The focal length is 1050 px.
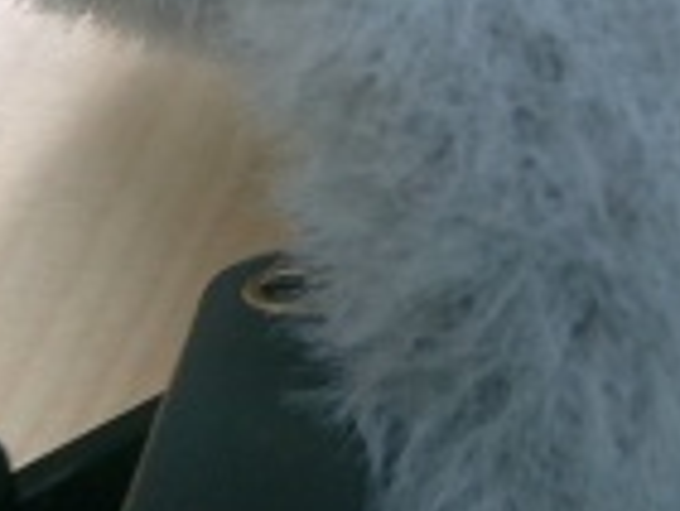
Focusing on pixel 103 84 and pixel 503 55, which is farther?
pixel 103 84

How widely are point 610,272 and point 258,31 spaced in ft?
0.083

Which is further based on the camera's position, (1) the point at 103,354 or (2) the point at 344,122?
(1) the point at 103,354

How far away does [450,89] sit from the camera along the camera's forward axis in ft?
0.196

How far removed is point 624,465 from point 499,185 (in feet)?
0.063

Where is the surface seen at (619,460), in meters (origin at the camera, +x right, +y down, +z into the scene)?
(0.017, 0.013, 0.064)

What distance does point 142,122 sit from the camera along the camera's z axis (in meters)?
0.190

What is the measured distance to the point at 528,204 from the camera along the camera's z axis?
0.200ft

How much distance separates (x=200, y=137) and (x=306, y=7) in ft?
0.433

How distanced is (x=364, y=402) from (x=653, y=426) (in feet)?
0.060

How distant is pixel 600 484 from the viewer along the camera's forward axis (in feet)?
0.212

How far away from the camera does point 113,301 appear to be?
183mm

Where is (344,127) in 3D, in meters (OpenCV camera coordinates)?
(0.000, -0.008, 0.062)

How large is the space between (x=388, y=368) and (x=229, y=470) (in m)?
0.011

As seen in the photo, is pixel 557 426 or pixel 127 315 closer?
pixel 557 426

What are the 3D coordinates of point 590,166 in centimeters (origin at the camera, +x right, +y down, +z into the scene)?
(1.5, -0.5, 6.0)

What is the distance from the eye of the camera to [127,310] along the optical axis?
0.601 ft

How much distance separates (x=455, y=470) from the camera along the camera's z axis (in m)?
0.065

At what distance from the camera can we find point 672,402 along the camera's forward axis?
64mm

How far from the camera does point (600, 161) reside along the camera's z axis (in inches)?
2.37
